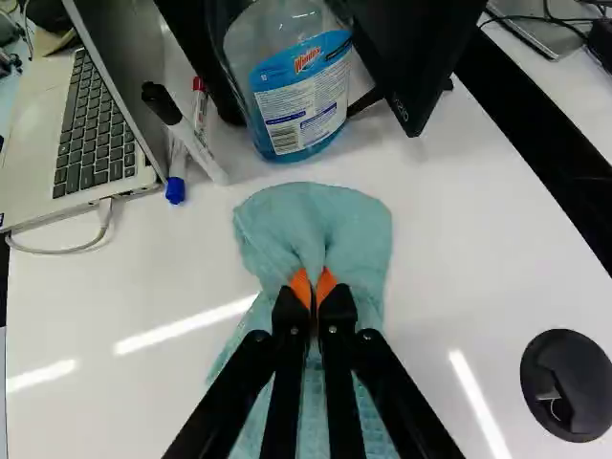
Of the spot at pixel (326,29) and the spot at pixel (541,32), the spot at pixel (541,32) is lower.
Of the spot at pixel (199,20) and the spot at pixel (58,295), the spot at pixel (58,295) is lower.
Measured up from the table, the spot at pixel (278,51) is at 120 mm.
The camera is 228 mm above the table.
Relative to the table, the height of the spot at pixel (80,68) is 17 mm.
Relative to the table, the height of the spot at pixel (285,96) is 88 mm.
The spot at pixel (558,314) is 0 mm above the table.
